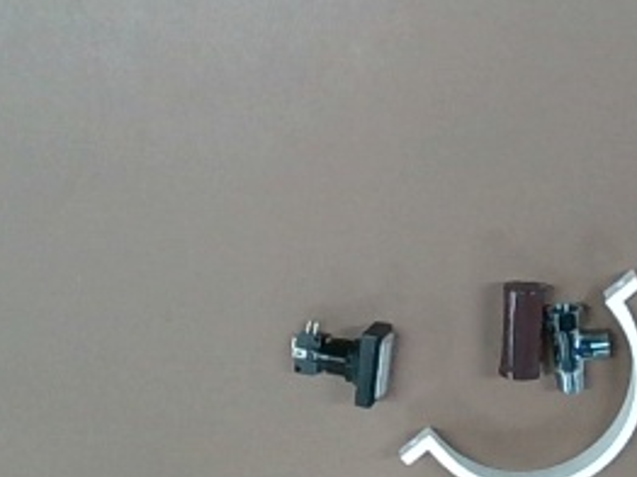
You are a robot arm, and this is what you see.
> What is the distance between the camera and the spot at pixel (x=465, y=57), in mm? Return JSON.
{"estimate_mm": 599}
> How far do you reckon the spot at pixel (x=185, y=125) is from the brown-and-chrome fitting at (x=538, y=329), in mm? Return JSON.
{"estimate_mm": 266}
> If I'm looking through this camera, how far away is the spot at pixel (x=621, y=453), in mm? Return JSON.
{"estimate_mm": 627}
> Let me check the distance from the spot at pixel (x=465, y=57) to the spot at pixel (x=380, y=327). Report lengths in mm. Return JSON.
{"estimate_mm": 186}
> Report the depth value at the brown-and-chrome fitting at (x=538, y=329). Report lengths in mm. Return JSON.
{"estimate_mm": 600}
